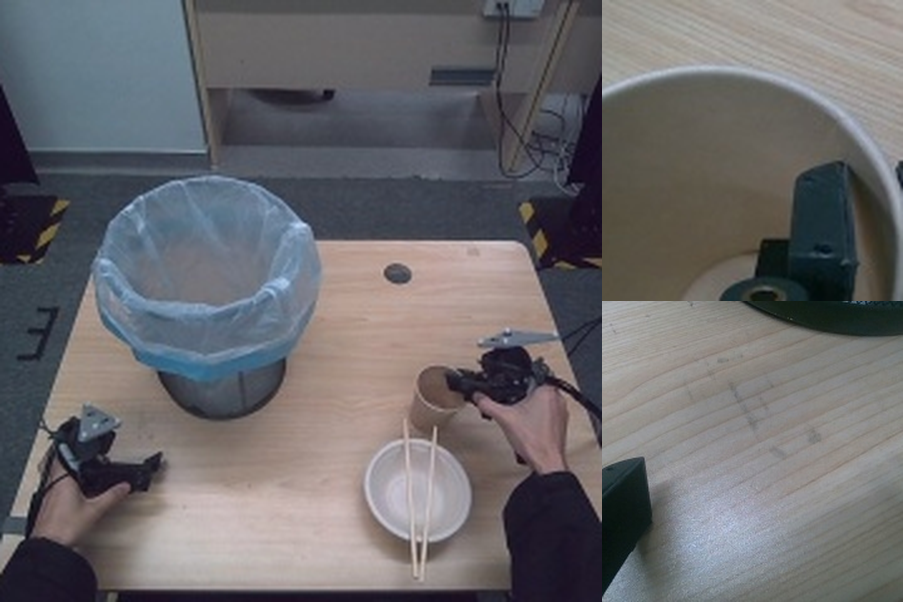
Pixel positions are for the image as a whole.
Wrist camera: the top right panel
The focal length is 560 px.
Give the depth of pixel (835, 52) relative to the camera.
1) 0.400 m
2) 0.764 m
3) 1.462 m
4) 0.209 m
4

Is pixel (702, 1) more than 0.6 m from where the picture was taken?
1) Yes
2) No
2

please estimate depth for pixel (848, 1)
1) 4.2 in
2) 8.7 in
2

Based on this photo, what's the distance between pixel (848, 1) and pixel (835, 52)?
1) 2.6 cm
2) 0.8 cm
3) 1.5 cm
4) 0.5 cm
1

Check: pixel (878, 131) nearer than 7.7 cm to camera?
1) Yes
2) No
2

